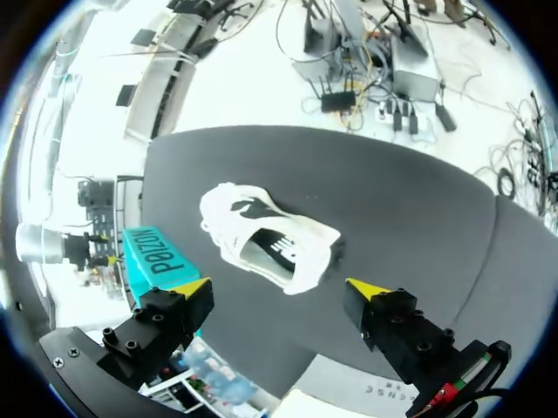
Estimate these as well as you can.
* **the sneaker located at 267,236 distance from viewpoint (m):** 0.294
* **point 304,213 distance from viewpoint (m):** 0.301
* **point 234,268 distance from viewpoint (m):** 0.394
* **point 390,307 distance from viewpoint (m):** 0.061
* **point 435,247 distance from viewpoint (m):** 0.190
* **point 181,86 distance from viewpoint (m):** 2.074
